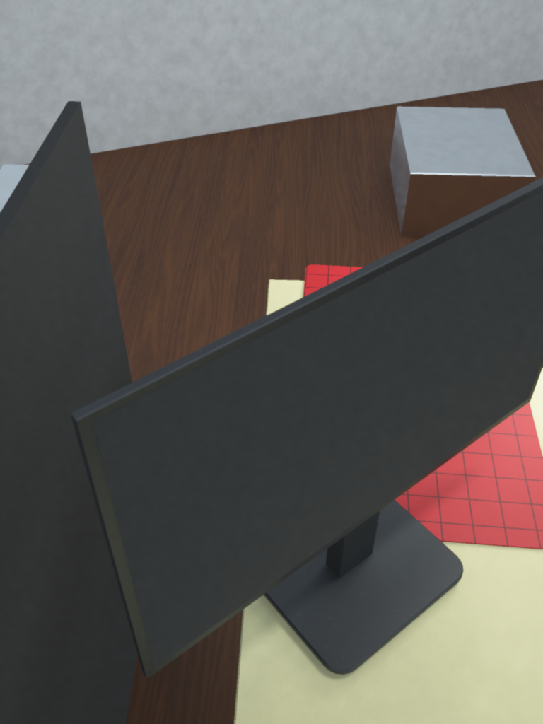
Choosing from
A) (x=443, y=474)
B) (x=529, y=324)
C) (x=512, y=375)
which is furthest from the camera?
(x=443, y=474)

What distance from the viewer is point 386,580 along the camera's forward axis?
85.8 cm

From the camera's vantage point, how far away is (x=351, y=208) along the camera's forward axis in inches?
125.08

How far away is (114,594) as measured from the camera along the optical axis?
144.5 cm

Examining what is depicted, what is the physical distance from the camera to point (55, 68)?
3.233 m

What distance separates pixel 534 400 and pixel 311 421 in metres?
0.630

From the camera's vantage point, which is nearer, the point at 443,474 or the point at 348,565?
the point at 348,565

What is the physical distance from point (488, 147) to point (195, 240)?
128.1 cm

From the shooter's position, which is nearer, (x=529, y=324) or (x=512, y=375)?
(x=529, y=324)

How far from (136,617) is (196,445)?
18.0cm

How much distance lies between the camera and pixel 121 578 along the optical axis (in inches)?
21.18

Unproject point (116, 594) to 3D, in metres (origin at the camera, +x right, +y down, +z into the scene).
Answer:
(-0.318, 0.476, 1.457)

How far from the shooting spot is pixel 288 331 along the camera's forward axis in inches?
19.67

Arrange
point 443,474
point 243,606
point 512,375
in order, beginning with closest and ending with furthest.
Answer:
point 243,606 < point 512,375 < point 443,474

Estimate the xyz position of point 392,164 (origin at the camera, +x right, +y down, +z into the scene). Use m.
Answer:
(0.572, -0.937, 3.375)

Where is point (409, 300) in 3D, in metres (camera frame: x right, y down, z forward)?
(0.113, -0.050, 0.582)

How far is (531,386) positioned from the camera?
888mm

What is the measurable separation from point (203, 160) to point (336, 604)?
9.798 feet

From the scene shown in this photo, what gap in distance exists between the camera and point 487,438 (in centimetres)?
103.6

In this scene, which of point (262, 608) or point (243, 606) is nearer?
point (243, 606)

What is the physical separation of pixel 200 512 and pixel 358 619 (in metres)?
0.356

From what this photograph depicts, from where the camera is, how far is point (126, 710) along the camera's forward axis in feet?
5.200

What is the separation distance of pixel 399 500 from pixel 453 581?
134 millimetres
